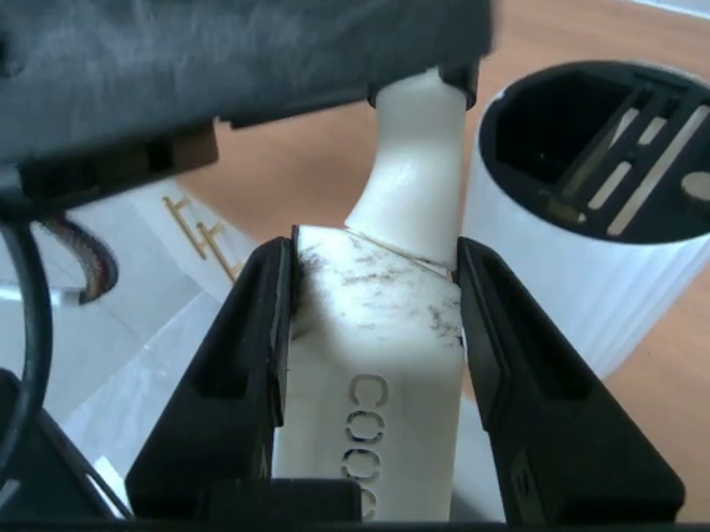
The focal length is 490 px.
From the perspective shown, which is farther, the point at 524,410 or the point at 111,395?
the point at 111,395

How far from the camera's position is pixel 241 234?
54.8cm

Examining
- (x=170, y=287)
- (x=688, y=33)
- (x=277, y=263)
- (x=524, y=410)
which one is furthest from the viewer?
(x=170, y=287)

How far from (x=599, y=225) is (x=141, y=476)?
245 mm

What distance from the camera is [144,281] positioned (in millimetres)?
1210

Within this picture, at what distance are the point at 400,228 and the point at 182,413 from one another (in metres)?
0.076

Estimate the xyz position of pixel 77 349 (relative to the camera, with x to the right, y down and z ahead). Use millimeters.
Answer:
(-685, 207, 1161)

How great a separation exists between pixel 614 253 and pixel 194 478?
234 mm

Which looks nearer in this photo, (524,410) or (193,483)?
(193,483)

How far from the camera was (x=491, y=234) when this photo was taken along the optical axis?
0.910ft

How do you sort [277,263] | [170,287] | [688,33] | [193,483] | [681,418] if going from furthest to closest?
1. [170,287]
2. [688,33]
3. [681,418]
4. [277,263]
5. [193,483]

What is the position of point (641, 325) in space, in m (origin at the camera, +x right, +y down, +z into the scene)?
(0.174, 0.037, 0.299)

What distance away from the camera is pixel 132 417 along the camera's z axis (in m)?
1.277

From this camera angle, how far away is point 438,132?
0.442ft

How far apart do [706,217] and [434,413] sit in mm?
204

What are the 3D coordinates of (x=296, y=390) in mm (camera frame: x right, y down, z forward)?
(-15, 32, 122)

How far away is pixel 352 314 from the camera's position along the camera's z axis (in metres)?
0.125

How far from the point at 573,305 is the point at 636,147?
0.323ft

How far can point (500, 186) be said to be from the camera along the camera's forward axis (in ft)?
0.884

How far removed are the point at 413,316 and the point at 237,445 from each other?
2.56 inches

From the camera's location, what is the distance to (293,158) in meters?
0.606

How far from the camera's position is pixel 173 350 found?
1364 millimetres

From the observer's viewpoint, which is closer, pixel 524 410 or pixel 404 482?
pixel 524 410
